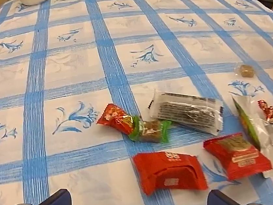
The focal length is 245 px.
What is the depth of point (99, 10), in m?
0.498
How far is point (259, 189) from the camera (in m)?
0.238
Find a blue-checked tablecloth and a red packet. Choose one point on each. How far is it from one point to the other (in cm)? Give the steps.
Blue-checked tablecloth: at (67, 64), depth ≈ 36.4 cm
Red packet: at (169, 172), depth ≈ 22.3 cm
Difference across the image ≈ 20.2 cm
Depth difference = 36.4 − 22.3 = 14.1 cm
Distance = √(difference across the image² + depth difference²) = √(20.2² + 14.1²) = 24.6 cm
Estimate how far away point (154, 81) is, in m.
0.340
